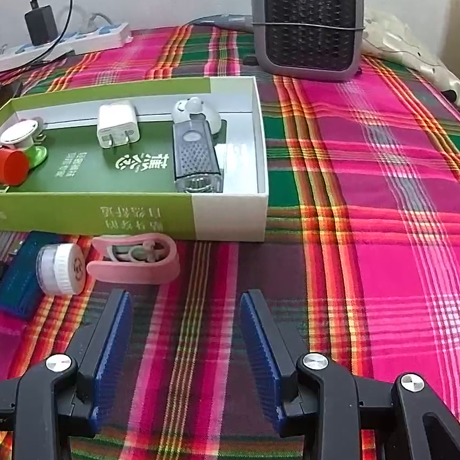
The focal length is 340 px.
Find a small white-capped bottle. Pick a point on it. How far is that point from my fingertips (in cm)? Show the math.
Where the fingertips would meet: at (185, 306), depth ~ 12.9 cm
Small white-capped bottle: at (60, 269), depth ~ 15.3 cm
Forward = object depth - fingertip depth = 15.3 - 12.9 = 2.4 cm
Right of the fingertips ~ -6.1 cm
Down from the fingertips ~ -1.0 cm
Distance = sqrt(forward**2 + right**2 + down**2) = sqrt(2.4**2 + (-6.1)**2 + (-1.0)**2) = 6.6 cm
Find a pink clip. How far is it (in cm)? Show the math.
Position in the image: (136, 266)
Edge pixels: (133, 235), (133, 284)
Apparent size = 284 - 235 = 49 px
True size ~ 2.5 cm
Distance = focal length * true size / apparent size = 340 * 2.5 / 49 = 17.3 cm
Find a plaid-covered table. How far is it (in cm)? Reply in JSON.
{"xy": [403, 258], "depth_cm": 16.0}
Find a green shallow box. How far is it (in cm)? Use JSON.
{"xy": [98, 215], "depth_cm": 18.0}
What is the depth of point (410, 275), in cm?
15.1
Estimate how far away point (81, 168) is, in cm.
24.6
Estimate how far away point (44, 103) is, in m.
0.292
